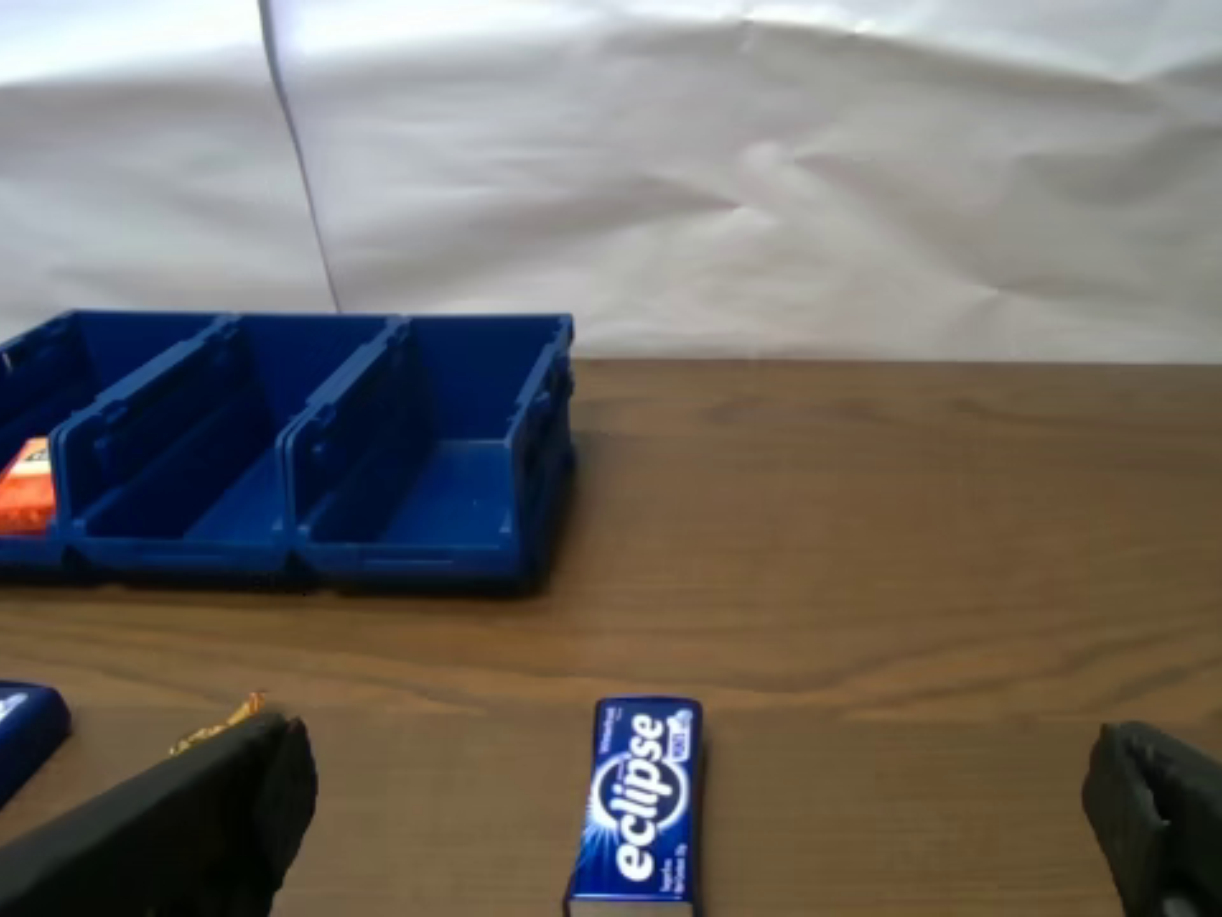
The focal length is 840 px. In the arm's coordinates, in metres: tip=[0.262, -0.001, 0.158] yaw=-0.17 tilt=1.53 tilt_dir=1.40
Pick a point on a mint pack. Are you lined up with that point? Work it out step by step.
Mint pack: at (640, 803)
Spot straight below the gripper: below the image
Gap right in the image ≈ -0.024 m
Gap up in the image ≈ 0.098 m
Image right, in the arm's axes = (cos(yaw), sin(yaw)) = (cos(-0.17), sin(-0.17)) = (0.986, -0.169)
Image up, in the arm's axes = (-sin(yaw), cos(yaw)) = (0.169, 0.986)
Move = gap right * image right + gap up * image up = -0.024 * (0.986, -0.169) + 0.098 * (0.169, 0.986) = (-0.007, 0.101) m
New position = tip + move = (0.262, -0.001) + (-0.007, 0.101) = (0.255, 0.100) m
Length of the move = sqrt((-0.007)^2 + 0.101^2) = 0.101 m
Lined up (within 0.02 m)? 0.101 >= 0.02, so no
